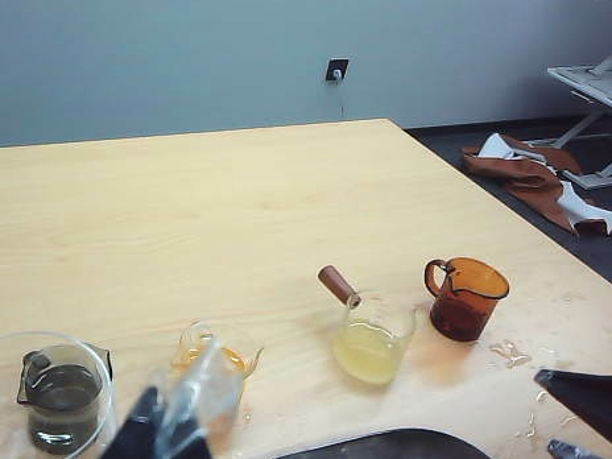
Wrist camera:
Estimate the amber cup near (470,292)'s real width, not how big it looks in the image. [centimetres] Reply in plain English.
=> The amber cup near (470,292) measures 7.4 cm across.
